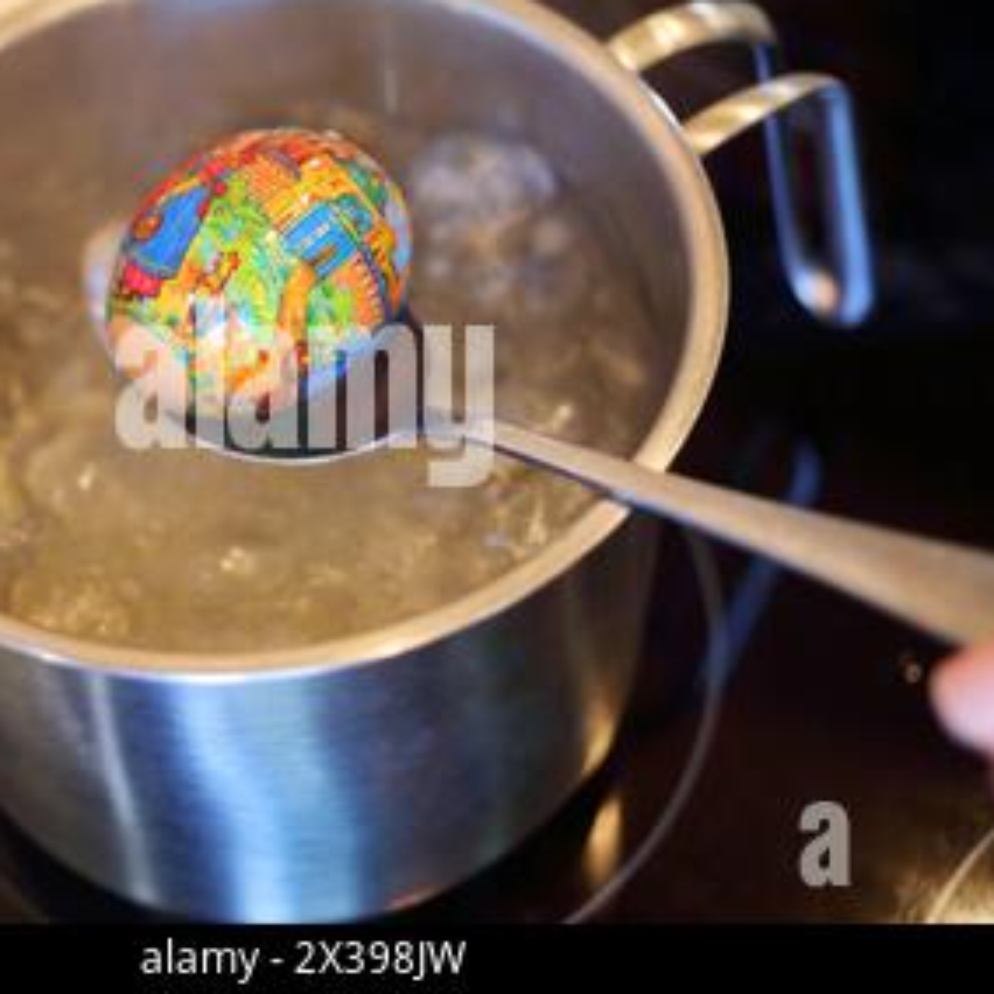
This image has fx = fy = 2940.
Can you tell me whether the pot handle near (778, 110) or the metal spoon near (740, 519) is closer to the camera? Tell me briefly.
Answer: The metal spoon is nearer the lens.
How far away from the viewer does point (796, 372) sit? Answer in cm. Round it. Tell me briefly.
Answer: Around 53 centimetres.
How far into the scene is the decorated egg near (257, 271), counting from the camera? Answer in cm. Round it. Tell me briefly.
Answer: 45 centimetres.
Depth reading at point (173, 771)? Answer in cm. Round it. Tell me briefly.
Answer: It's about 43 centimetres away.
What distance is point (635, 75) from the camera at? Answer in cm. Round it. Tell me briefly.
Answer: It's 46 centimetres away.
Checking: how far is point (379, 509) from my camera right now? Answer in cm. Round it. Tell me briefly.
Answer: Close to 48 centimetres.
